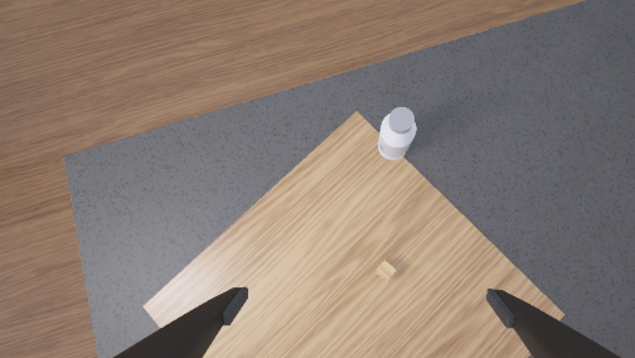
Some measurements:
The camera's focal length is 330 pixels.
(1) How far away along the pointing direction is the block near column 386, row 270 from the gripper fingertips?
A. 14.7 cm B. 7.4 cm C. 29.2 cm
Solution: C. 29.2 cm
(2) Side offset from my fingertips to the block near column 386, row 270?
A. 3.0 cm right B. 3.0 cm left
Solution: A. 3.0 cm right
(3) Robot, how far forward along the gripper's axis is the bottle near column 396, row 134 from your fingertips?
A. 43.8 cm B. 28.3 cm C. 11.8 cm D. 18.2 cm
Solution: B. 28.3 cm
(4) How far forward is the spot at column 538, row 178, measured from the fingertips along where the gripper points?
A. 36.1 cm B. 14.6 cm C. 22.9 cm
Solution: A. 36.1 cm
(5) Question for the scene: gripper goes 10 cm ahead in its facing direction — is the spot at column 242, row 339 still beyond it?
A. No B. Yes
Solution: B. Yes
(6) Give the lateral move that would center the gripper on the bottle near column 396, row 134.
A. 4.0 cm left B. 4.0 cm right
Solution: B. 4.0 cm right
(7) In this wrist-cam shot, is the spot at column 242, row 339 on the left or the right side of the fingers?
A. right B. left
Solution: B. left
